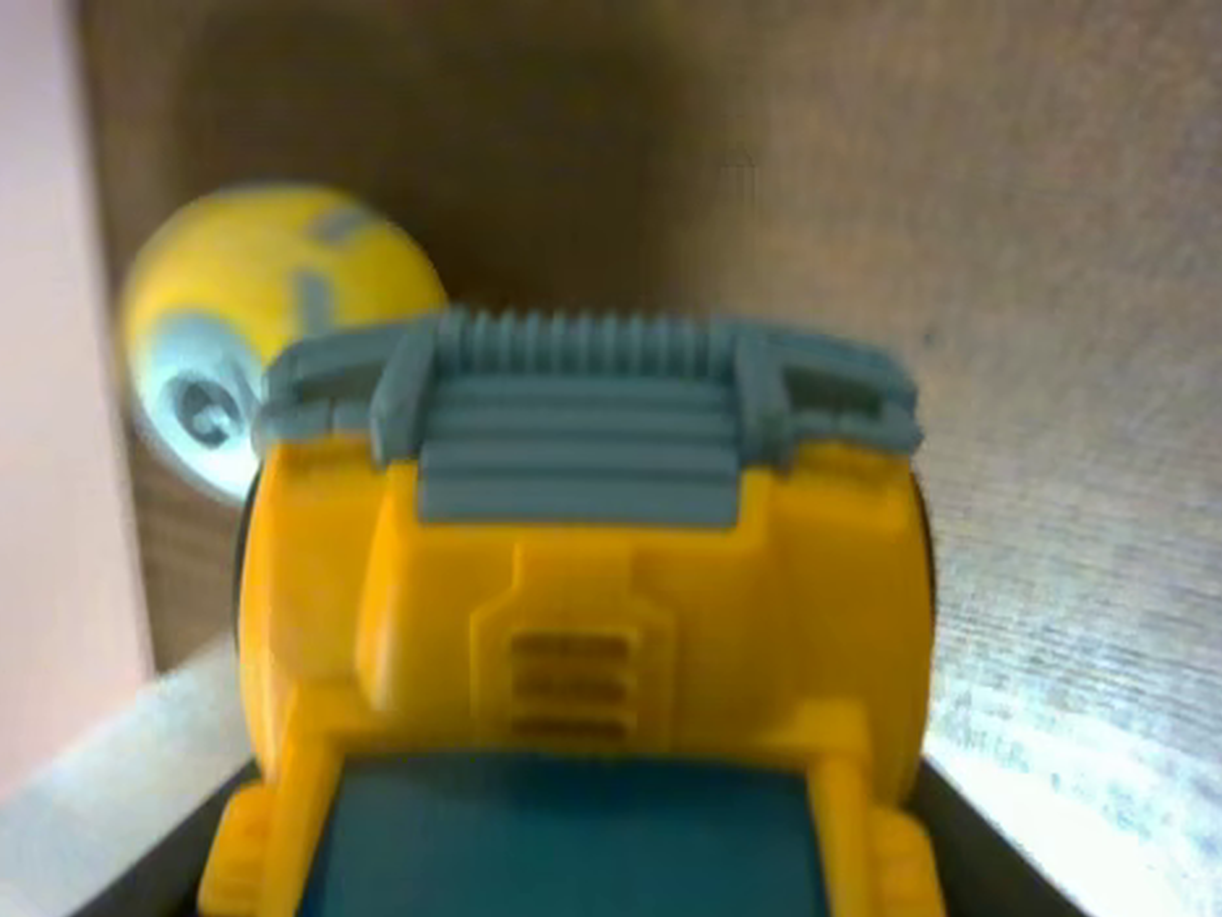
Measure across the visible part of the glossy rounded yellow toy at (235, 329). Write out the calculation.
Real size ≈ 5.2 cm
Opposite edges: (141, 422), (363, 205)
Size in the image = sqrt((363 - 141)^2 + (422 - 205)^2) = 310 px
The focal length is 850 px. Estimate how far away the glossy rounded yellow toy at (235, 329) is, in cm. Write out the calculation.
Distance from the camera = focal length * real size / size in the image = 850 * 5.2 / 310 = 14.3 cm
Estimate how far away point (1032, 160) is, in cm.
13.9
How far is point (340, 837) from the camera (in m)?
0.062
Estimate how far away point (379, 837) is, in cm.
6.2
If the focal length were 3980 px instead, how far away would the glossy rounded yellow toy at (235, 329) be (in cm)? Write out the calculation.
Distance from the camera = focal length * real size / size in the image = 3980 * 5.2 / 310 = 66.8 cm
